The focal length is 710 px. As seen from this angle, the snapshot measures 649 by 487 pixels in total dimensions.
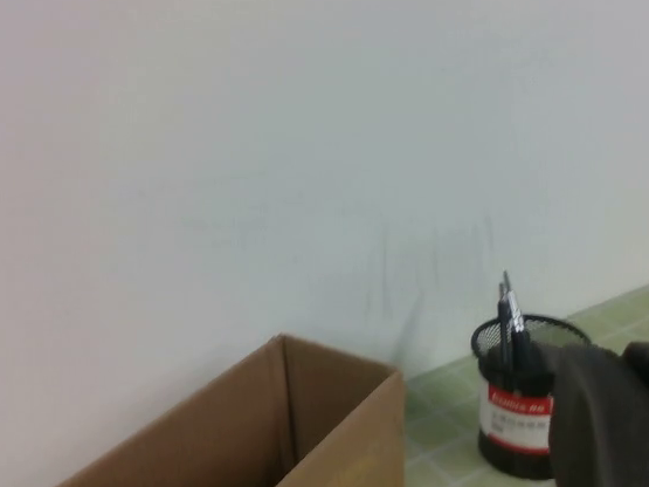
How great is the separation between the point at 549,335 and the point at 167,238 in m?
0.314

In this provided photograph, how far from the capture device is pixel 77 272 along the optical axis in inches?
19.39

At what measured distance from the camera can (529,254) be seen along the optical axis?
0.700 m

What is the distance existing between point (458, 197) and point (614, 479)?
0.573 metres

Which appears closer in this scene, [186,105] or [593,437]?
[593,437]

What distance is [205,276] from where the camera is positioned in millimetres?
540

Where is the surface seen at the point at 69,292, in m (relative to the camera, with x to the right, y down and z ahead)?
(-0.175, 0.034, 0.495)

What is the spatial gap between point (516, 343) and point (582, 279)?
238 mm

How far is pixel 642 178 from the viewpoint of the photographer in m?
0.740

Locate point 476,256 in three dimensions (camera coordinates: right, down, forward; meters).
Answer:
(0.144, 0.013, 0.668)

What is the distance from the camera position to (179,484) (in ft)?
1.491

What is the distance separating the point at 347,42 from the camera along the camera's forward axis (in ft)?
1.732

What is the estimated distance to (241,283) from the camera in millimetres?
557

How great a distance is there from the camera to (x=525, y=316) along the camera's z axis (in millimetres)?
601

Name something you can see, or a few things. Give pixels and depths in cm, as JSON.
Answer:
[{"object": "box", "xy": [297, 434], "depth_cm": 53.1}, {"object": "cup", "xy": [512, 404], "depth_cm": 52.7}]

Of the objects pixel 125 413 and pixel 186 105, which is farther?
pixel 125 413

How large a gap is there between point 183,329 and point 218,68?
0.197m

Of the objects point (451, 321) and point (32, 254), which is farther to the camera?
point (451, 321)
